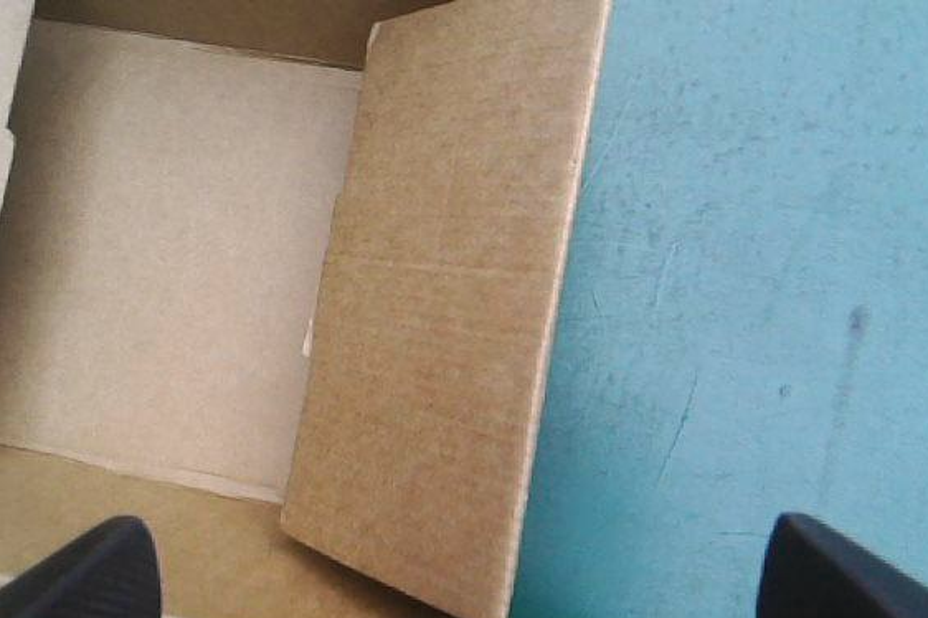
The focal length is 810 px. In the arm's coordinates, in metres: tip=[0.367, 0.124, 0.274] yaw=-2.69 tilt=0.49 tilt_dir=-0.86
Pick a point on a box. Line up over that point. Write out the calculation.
Box: at (134, 375)
Spot straight below the gripper: (493, 523)
Gap right in the picture ≈ -0.155 m
Gap up in the picture ≈ 0.045 m
Picture right, in the arm's axes = (cos(yaw), sin(yaw)) = (cos(-2.69), sin(-2.69)) = (-0.900, -0.436)
Picture up, in the arm's axes = (-sin(yaw), cos(yaw)) = (0.436, -0.900)
Move = gap right * picture right + gap up * picture up = -0.155 * (-0.900, -0.436) + 0.045 * (0.436, -0.900) = (0.159, 0.027) m
Goal = tip + move = (0.367, 0.124) + (0.159, 0.027) = (0.526, 0.151) m
Distance to move = sqrt(0.159^2 + 0.027^2) = 0.161 m
Lined up before moving (within 0.02 m)? 0.161 >= 0.02, so no
